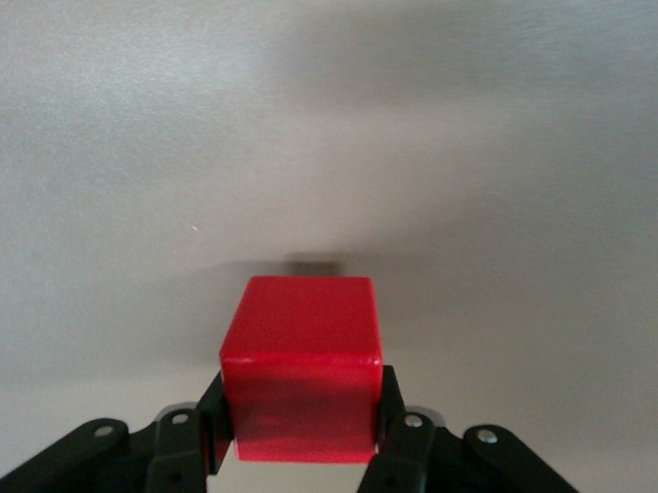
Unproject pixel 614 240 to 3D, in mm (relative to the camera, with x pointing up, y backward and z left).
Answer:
(5, -179, -128)

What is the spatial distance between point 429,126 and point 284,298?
90 mm

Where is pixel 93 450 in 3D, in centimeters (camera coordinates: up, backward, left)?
(-5.1, -10.1, 6.1)

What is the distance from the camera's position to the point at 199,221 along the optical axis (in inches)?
7.23

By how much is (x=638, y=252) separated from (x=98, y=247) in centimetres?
25.4

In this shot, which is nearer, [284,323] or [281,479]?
[284,323]

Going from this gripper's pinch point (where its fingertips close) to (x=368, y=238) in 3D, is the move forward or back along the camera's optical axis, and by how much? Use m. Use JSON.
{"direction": "forward", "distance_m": 0.020}

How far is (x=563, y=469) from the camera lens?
0.795 feet

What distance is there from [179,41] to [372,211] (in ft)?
0.337

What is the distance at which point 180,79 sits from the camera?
0.158 m

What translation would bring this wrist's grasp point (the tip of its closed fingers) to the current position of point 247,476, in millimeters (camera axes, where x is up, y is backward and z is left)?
(-84, -92, 45)

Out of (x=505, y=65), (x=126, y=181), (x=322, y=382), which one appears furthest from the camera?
(x=126, y=181)

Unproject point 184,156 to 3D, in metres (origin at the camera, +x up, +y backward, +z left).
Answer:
(0.041, -0.171, 0.064)

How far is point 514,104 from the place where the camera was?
0.157 metres

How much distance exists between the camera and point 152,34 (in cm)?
15.2

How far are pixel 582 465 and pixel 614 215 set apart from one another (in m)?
0.163

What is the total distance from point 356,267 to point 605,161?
115 mm

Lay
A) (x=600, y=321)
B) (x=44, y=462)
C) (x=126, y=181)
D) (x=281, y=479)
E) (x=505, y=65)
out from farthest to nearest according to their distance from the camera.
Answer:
1. (x=281, y=479)
2. (x=600, y=321)
3. (x=126, y=181)
4. (x=505, y=65)
5. (x=44, y=462)

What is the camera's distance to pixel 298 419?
134 millimetres

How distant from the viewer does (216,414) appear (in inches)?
5.06

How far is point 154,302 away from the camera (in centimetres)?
20.3

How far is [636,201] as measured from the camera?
0.562ft

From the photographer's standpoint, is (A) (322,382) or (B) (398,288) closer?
(A) (322,382)

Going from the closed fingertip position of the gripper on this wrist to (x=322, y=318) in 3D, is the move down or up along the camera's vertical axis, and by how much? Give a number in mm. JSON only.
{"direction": "up", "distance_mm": 38}

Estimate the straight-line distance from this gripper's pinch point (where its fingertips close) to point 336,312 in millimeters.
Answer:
46

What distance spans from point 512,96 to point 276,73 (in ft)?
0.307
